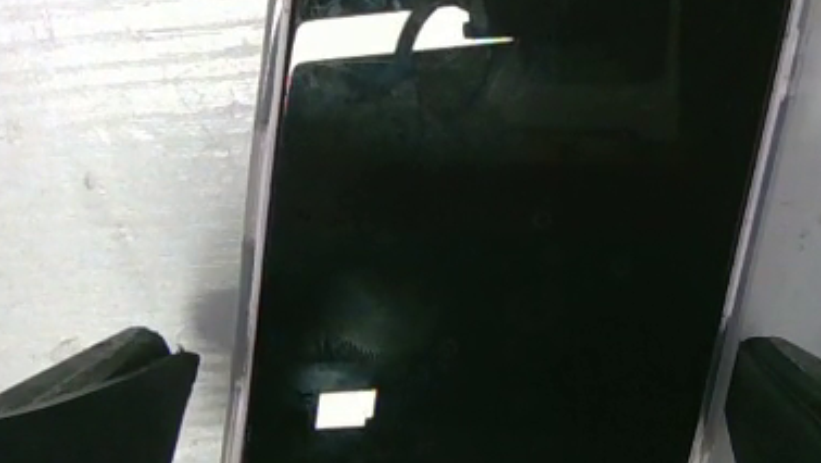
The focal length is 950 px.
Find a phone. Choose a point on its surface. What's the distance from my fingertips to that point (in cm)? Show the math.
Where the fingertips would meet: at (449, 347), depth ≈ 14.9 cm
Phone: at (535, 3), depth ≈ 13.2 cm
Ahead = object depth - fingertip depth = 13.2 - 14.9 = -1.7 cm
Right of the fingertips ≈ 1.2 cm
Down from the fingertips ≈ -5.0 cm
Straight-line distance = √(ahead² + right² + down²) = √((-1.7)² + 1.2² + (-5.0)²) = 5.4 cm
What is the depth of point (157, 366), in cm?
14.0
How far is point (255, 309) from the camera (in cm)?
14.7
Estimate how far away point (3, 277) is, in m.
0.161
